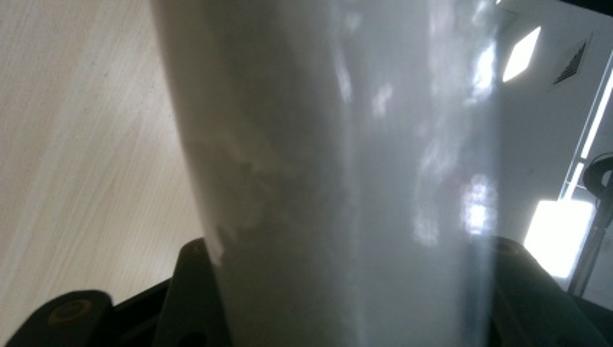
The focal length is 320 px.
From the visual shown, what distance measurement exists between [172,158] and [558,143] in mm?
2420

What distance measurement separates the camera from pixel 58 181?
195mm

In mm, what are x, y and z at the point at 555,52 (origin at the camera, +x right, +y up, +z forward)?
(1748, 844, 2181)

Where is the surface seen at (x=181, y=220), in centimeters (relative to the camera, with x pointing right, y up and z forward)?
(-15.2, -5.8, 38.4)

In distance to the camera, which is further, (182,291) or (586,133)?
(586,133)

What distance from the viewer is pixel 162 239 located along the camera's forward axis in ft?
1.169

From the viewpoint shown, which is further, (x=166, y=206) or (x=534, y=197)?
(x=534, y=197)

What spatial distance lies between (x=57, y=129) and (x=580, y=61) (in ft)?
9.143

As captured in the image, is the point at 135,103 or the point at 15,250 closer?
the point at 15,250

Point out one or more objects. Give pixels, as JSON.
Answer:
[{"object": "bag", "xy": [326, 158]}]

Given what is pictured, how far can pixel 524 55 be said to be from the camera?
2368mm

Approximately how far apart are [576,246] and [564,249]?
53mm

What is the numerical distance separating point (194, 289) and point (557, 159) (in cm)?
248.7

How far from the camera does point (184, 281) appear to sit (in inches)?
2.53

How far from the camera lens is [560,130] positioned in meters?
2.000

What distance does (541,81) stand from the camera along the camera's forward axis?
2.198 m

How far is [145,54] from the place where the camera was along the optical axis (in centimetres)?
22.7

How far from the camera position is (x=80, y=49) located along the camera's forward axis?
17.7 cm
